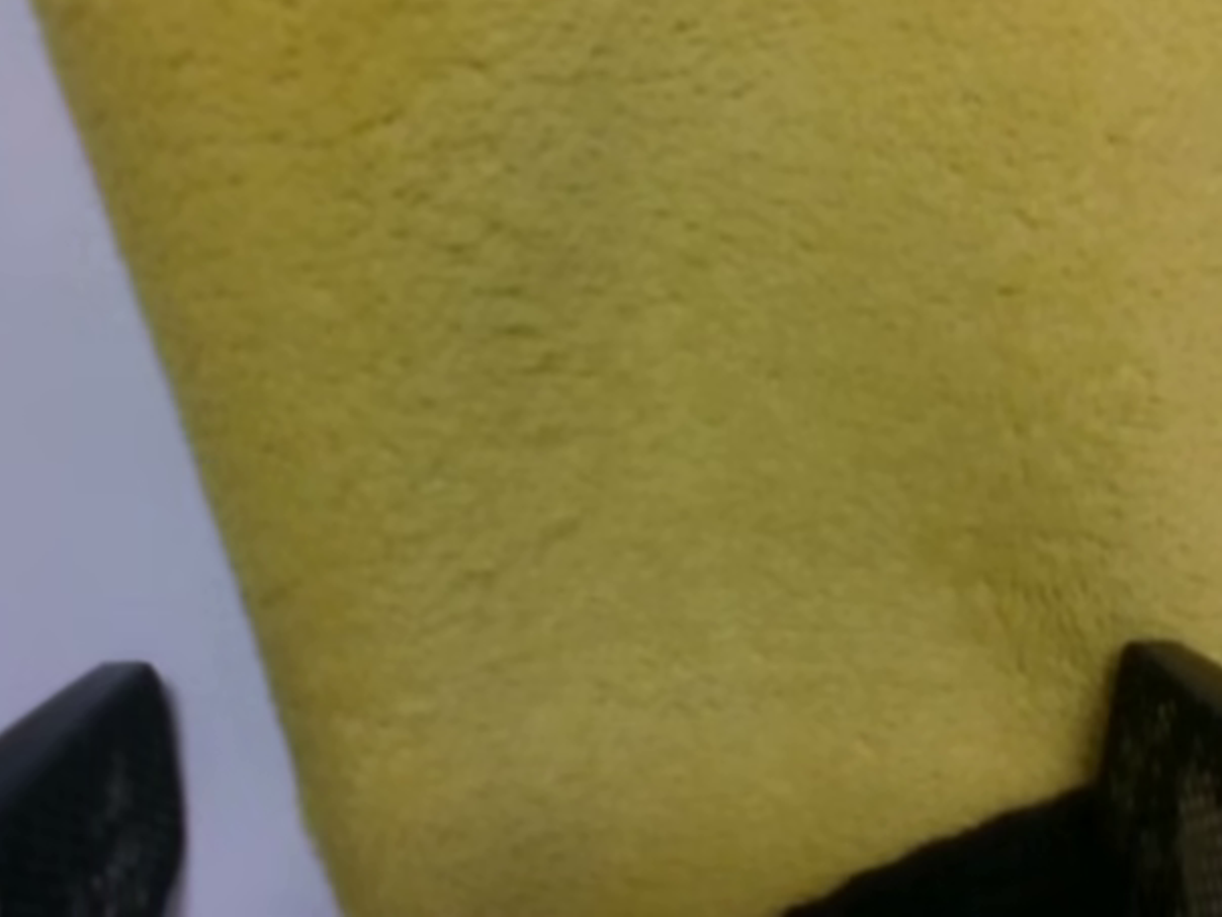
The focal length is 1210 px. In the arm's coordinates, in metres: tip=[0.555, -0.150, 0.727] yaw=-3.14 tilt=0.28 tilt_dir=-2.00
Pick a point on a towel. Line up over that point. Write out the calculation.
Towel: at (701, 349)
Where the gripper would land: (635, 750)
Gap right in the picture ≈ 0.005 m
Gap up in the picture ≈ 0.039 m
Picture right, in the arm's axes = (cos(yaw), sin(yaw)) = (cos(-3.14), sin(-3.14)) = (-1.000, -0.002)
Picture up, in the arm's axes = (-sin(yaw), cos(yaw)) = (0.002, -1.000)
Move = gap right * picture right + gap up * picture up = 0.005 * (-1.000, -0.002) + 0.039 * (0.002, -1.000) = (-0.005, -0.039) m
Goal = tip + move = (0.555, -0.150) + (-0.005, -0.039) = (0.550, -0.189) m
Length of the move = sqrt((-0.005)^2 + (-0.039)^2) = 0.039 m
Lined up to begin with (within 0.02 m)? 0.039 >= 0.02, so no
